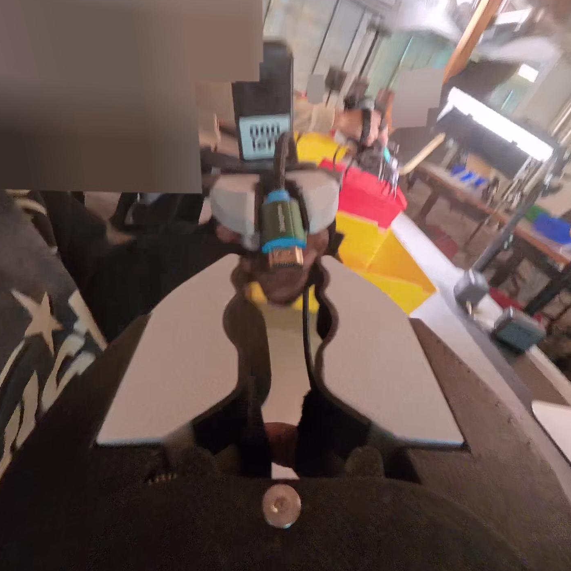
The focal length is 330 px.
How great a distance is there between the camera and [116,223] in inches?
43.01

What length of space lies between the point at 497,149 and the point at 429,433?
0.921 meters

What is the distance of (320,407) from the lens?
2.97 inches

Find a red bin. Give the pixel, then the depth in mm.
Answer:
(368, 196), 947 mm

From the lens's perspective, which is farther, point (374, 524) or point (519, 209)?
point (519, 209)

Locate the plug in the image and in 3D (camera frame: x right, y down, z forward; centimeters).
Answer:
[281,228], at (-0.2, -2.4, 14.0)

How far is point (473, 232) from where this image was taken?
3.772 metres

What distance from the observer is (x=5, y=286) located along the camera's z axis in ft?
0.736

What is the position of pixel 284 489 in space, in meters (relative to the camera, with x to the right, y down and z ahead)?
(0.000, 0.033, 0.053)

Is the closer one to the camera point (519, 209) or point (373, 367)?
point (373, 367)

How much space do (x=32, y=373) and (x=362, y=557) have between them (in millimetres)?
265

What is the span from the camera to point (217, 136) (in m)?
0.880

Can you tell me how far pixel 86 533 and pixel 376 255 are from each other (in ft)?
2.294

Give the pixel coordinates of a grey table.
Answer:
[439, 316]

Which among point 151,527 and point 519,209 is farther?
point 519,209

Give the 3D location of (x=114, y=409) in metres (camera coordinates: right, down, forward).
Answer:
(-0.036, 0.026, 0.068)

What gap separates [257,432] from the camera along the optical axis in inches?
11.98

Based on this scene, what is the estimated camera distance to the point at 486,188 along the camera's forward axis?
283.3 cm

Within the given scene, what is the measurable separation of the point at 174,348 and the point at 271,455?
0.257 metres

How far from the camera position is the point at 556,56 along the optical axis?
183.24 inches
